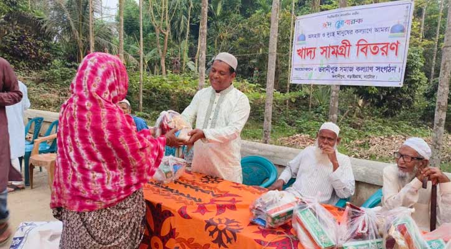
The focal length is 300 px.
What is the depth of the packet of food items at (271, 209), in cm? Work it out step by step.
Opposite edges: (251, 207), (295, 207)
True size ~ 23.3 cm
Size in the image = 295 - 251 = 44 px
Depth = focal length * true size / size in the image = 300 * 23.3 / 44 = 158.9 cm
